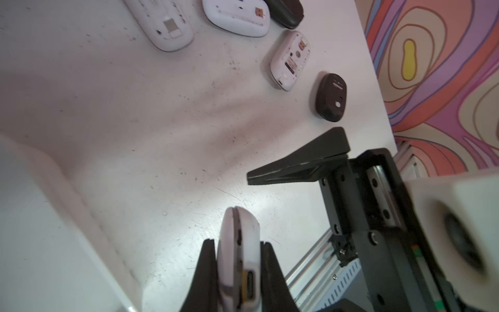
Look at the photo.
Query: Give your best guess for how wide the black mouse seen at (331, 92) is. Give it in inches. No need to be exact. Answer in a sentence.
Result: The estimated width of the black mouse seen at (331, 92) is 2in.
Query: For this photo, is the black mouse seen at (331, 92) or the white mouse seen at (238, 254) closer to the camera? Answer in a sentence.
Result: Between the black mouse seen at (331, 92) and the white mouse seen at (238, 254), the one that comes first in depth is the white mouse.
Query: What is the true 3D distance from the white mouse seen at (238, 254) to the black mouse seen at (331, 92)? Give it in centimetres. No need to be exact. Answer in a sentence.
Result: The distance from the white mouse seen at (238, 254) to the black mouse seen at (331, 92) is 34cm.
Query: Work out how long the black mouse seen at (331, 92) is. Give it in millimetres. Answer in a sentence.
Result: Taking its longest dimension, the black mouse seen at (331, 92) measures about 90mm.
